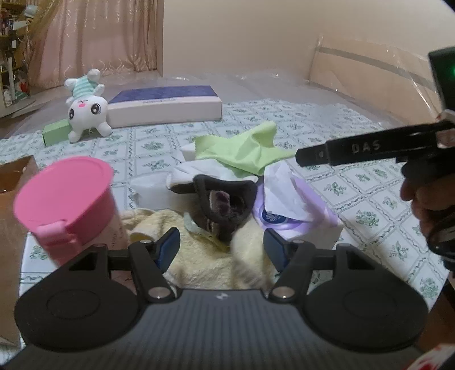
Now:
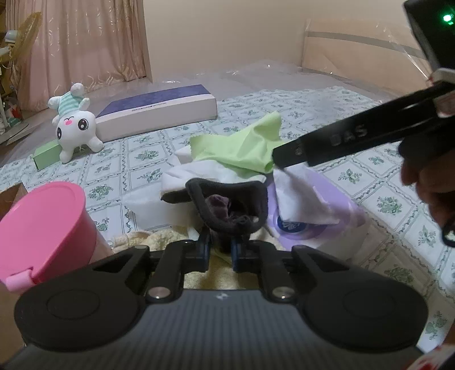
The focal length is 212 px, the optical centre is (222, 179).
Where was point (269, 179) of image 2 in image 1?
[260, 180]
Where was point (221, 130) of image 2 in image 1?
[223, 132]
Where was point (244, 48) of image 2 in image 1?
[256, 55]
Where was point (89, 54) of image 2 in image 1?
[104, 39]
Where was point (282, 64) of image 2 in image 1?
[290, 75]
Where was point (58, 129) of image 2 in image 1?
[71, 110]
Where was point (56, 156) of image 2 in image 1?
[64, 135]
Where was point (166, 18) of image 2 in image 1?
[184, 16]
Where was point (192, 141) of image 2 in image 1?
[197, 140]
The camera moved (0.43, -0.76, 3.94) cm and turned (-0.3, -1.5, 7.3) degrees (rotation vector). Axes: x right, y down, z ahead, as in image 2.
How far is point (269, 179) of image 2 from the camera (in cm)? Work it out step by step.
Same point in image 1: (260, 180)
Lens distortion: small
Corrected for the turn = (260, 180) rotated by (0.3, 1.5, -7.3) degrees = (265, 174)
Shift in y = 174 − 179 = -5 px, too small to triangulate
Estimated depth ≈ 19.7 cm
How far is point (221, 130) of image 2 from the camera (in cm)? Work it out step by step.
Same point in image 1: (223, 132)
Lens distortion: small
Corrected for the turn = (223, 132) rotated by (0.3, 1.5, -7.3) degrees = (222, 131)
Shift in x = 222 − 221 = 1 px, too small to triangulate
Estimated depth ≈ 48.5 cm
